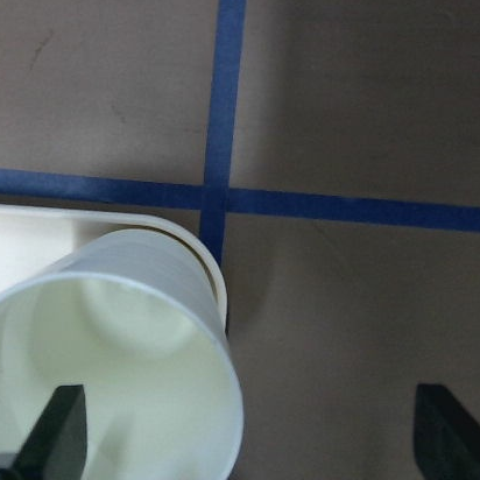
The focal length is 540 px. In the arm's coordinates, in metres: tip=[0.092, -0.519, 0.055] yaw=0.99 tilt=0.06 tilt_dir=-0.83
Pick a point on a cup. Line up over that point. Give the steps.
Cup: at (119, 319)
Going straight down, the gripper lands at: (247, 317)
Offset right in the image ≈ -0.052 m
Offset up in the image ≈ 0.001 m
Image right, in the arm's axes = (cos(yaw), sin(yaw)) = (cos(0.99), sin(0.99)) = (0.549, 0.836)
Image up, in the arm's axes = (-sin(yaw), cos(yaw)) = (-0.836, 0.549)
Move = offset right × image right + offset up × image up = -0.052 × (0.549, 0.836) + 0.001 × (-0.836, 0.549) = (-0.029, -0.043) m
Goal = tip + move = (0.092, -0.519) + (-0.029, -0.043) = (0.063, -0.562) m
Distance to move = √((-0.029)² + (-0.043)²) = 0.052 m
Lined up to begin with (within 0.02 m)? 0.052 ≥ 0.02, so no
